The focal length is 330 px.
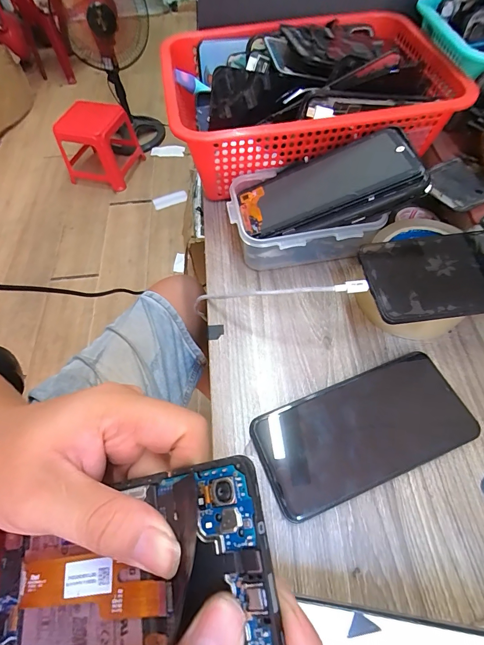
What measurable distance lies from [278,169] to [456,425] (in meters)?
0.279

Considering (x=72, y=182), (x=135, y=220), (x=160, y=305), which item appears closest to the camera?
(x=160, y=305)

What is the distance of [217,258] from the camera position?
35.1cm

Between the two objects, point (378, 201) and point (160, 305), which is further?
point (160, 305)

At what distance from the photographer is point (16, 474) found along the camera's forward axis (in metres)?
0.148

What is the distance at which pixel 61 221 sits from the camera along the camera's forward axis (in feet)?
4.841

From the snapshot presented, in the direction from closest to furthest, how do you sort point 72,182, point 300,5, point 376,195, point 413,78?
point 376,195, point 413,78, point 300,5, point 72,182

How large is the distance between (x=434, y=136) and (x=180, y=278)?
42.2cm

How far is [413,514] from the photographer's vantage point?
0.232 m

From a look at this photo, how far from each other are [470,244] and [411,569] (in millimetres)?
244

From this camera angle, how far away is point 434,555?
0.221m

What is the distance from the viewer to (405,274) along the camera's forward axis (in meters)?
0.260

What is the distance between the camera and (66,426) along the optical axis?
0.518 feet

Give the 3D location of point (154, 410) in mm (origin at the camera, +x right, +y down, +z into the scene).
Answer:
(-43, 43, 163)

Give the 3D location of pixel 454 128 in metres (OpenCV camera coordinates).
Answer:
(0.234, -0.215, 0.370)

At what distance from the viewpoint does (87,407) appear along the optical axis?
6.32 inches

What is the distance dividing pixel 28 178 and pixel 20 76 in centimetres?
72.7

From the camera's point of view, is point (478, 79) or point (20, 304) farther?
point (20, 304)

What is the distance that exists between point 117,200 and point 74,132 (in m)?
0.296

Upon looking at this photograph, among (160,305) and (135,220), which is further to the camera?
(135,220)

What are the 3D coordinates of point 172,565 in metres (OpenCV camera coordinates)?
(-0.027, 0.095, 0.129)

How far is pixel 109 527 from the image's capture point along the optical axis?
0.434ft

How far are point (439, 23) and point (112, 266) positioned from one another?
118.6cm
